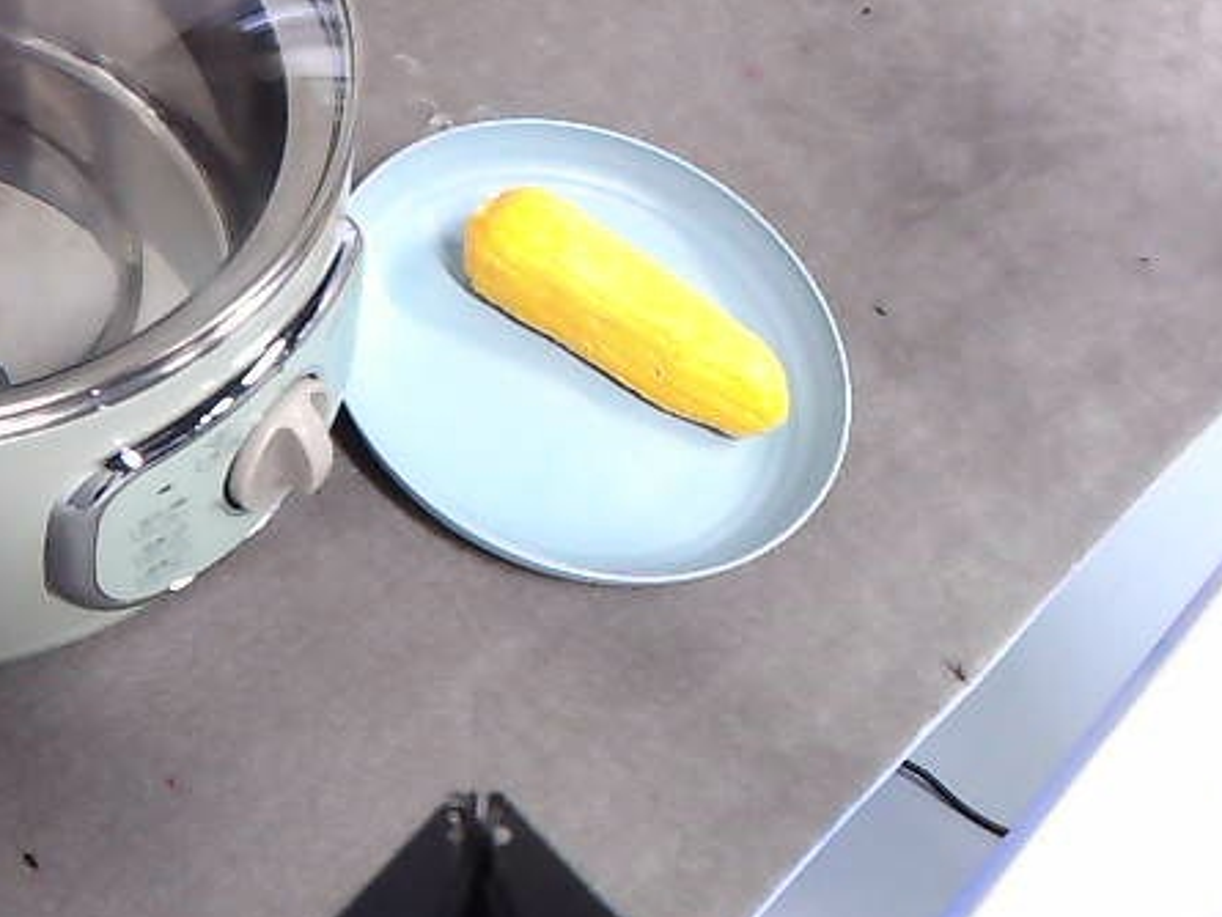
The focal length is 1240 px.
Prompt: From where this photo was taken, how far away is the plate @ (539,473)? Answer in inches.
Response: 17 in

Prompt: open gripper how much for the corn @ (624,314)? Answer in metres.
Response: 0.04 m

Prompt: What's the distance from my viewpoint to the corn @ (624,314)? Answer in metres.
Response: 0.44 m

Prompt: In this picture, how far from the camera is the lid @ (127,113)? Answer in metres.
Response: 0.40 m

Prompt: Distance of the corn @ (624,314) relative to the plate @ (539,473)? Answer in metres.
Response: 0.07 m

